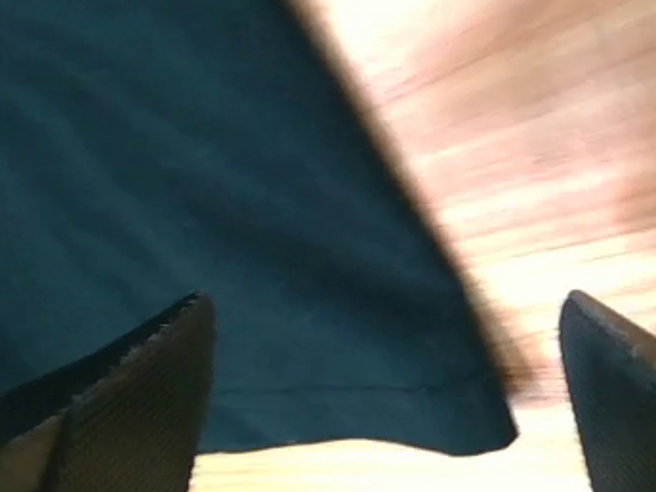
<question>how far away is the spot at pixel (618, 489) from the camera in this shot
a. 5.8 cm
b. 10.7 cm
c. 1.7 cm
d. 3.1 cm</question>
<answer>b</answer>
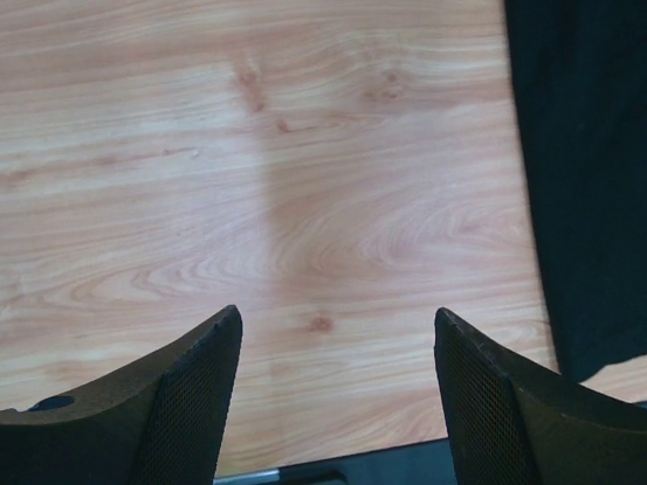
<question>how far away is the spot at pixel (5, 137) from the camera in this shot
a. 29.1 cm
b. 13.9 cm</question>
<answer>a</answer>
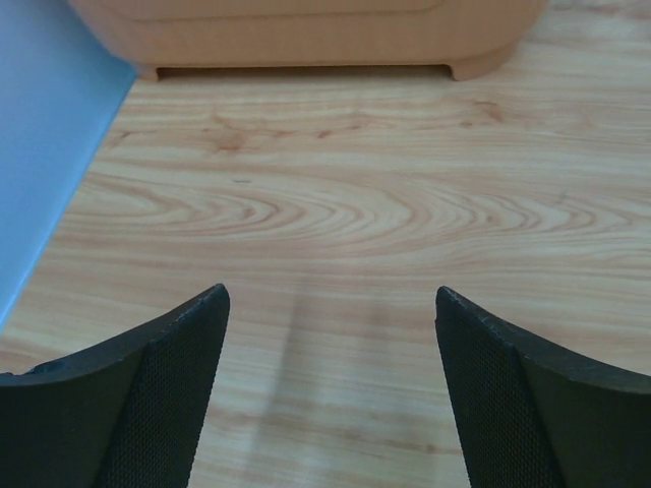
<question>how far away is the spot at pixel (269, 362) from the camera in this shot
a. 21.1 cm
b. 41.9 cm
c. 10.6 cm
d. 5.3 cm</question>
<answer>a</answer>
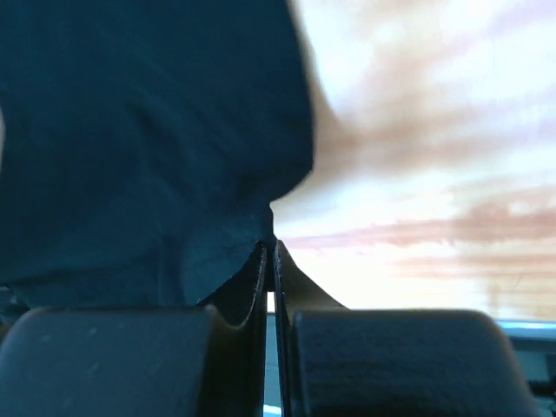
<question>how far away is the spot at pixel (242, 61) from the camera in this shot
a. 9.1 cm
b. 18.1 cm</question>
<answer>b</answer>
